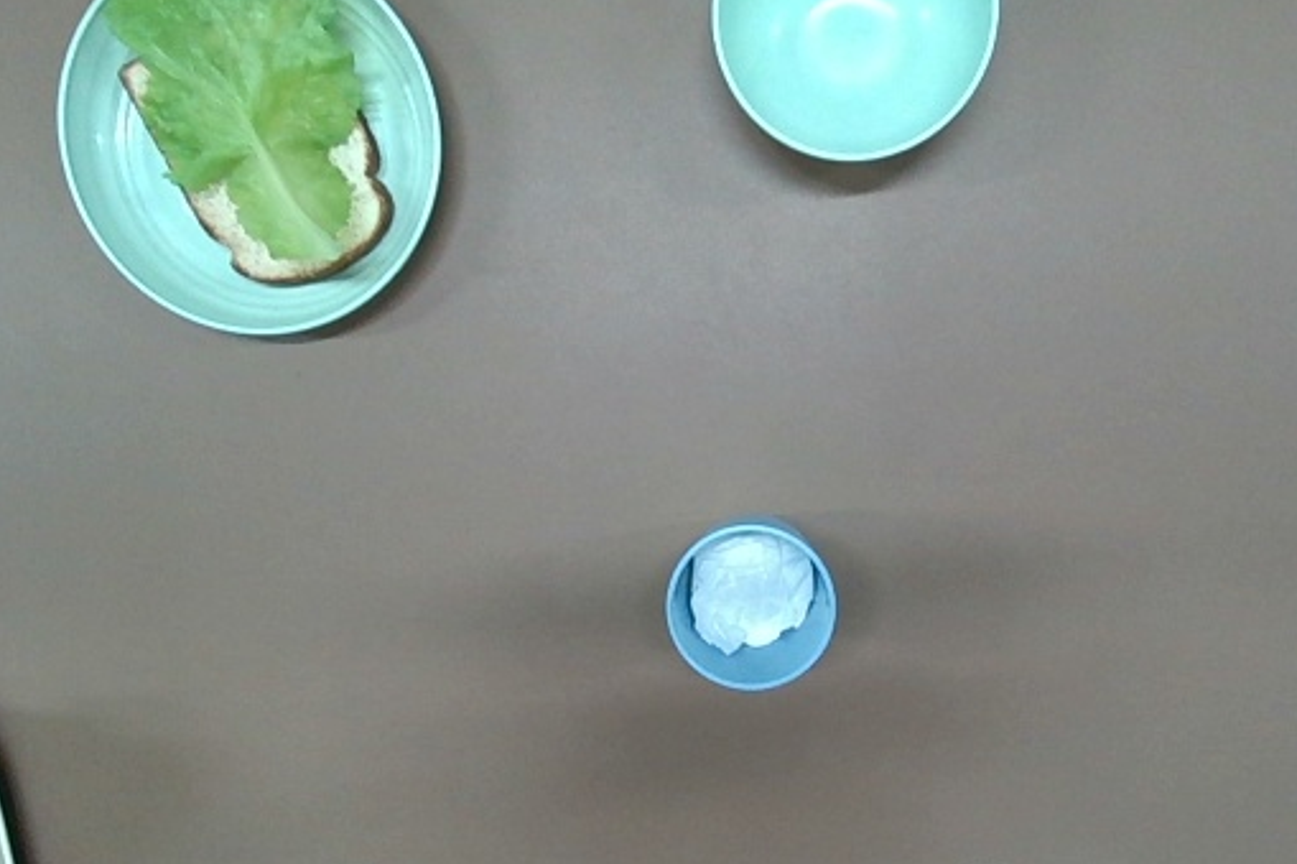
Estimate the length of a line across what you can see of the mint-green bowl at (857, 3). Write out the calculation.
Physical size: about 13.5 cm
Edge pixels: (714, 28), (997, 28)
Size in pixels = 997 - 714 = 283 px
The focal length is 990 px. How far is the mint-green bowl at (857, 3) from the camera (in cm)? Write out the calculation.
Depth = focal length * physical size / size in pixels = 990 * 13.5 / 283 = 47.2 cm
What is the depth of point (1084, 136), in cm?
52.0
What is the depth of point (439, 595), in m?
0.57
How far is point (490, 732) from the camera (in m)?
0.58
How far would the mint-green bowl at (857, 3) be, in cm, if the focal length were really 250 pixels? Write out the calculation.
Depth = focal length * physical size / size in pixels = 250 * 13.5 / 283 = 11.9 cm
